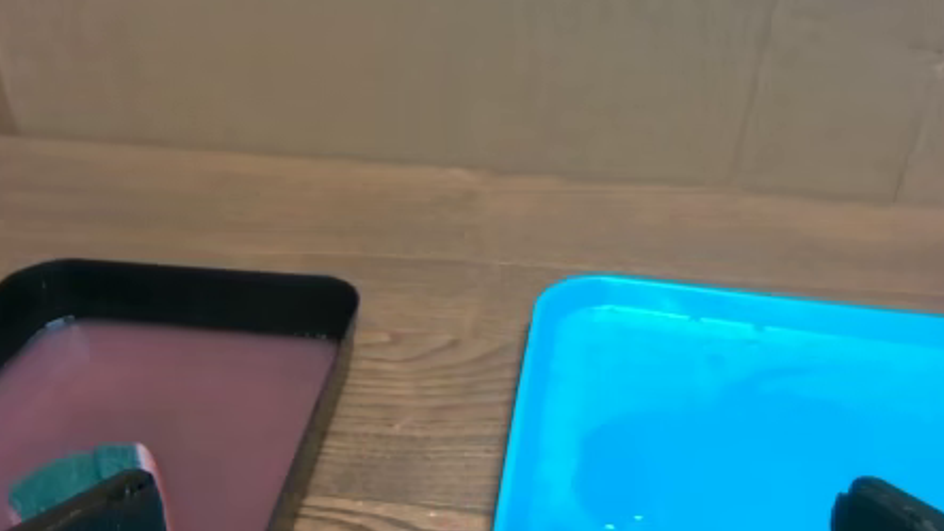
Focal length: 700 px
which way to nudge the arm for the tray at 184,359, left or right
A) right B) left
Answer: B)
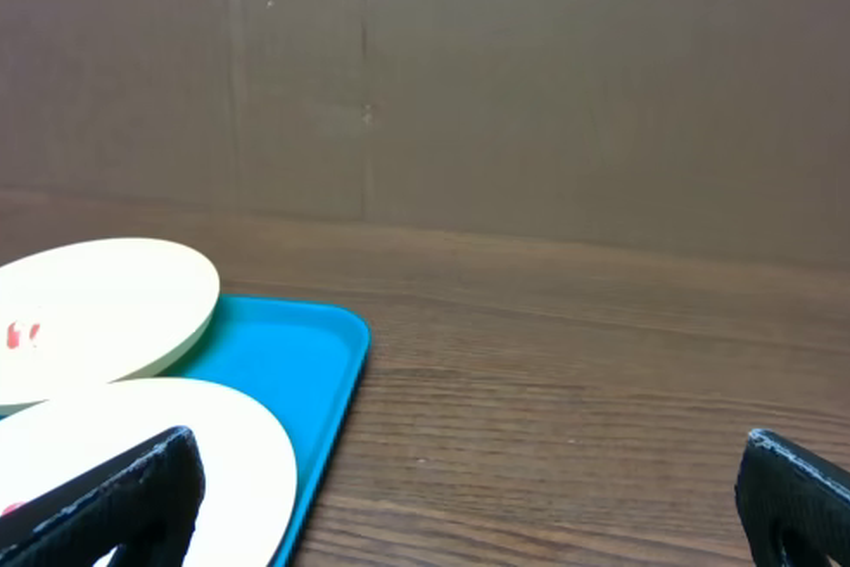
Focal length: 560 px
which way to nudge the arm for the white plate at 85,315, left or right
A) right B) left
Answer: B)
